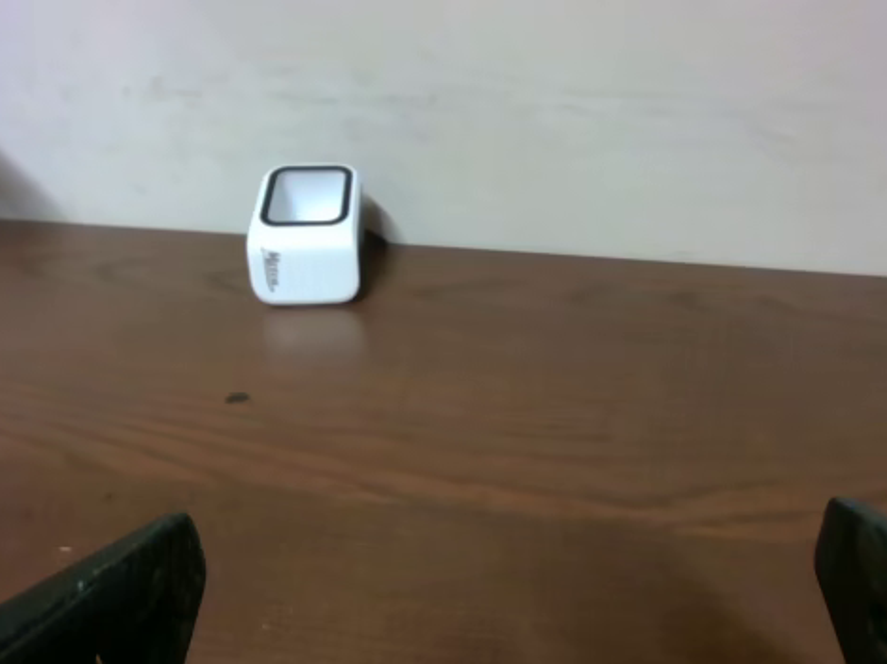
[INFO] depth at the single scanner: 47.7 cm.
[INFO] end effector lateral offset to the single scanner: 15.1 cm left.
